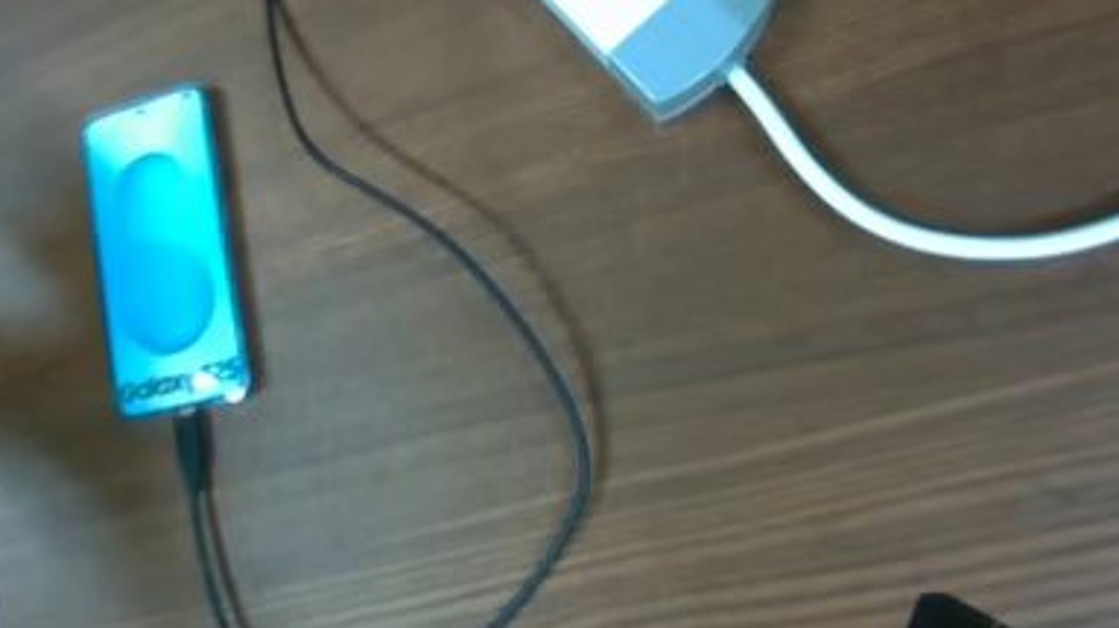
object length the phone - 14.5 cm
